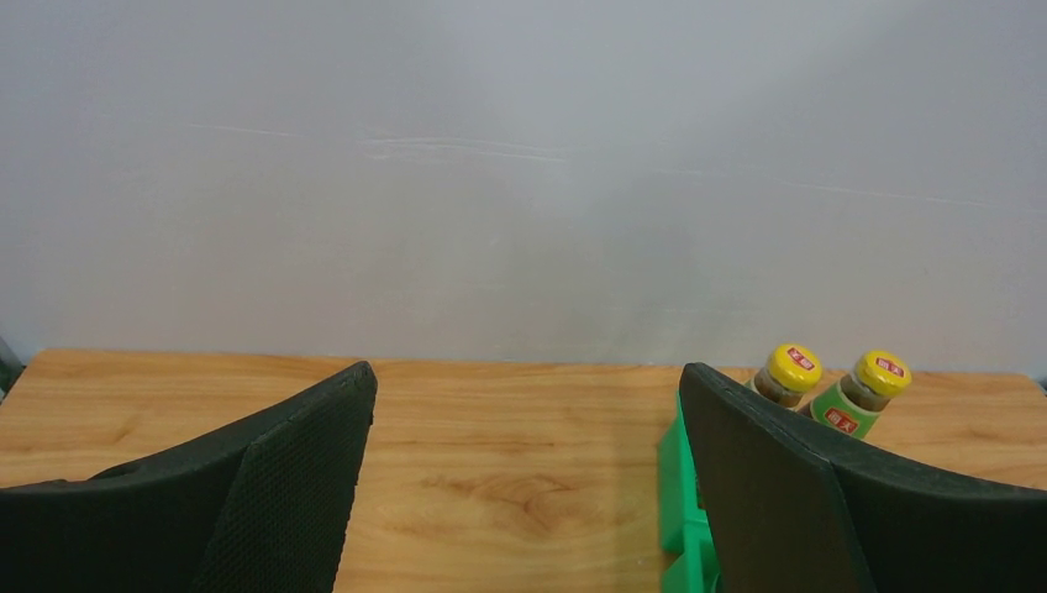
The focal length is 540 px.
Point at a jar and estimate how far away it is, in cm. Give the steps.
Location: (848, 407)
Opposite edges: (842, 378), (878, 414)
Size in pixels = sqrt((878 - 842)^2 + (414 - 378)^2) = 51 px
Physical size ≈ 3.4 cm
Depth = focal length * physical size / size in pixels = 540 * 3.4 / 51 = 36.0 cm
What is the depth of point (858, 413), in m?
0.374
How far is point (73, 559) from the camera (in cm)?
5.1
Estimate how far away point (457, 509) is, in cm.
43.3
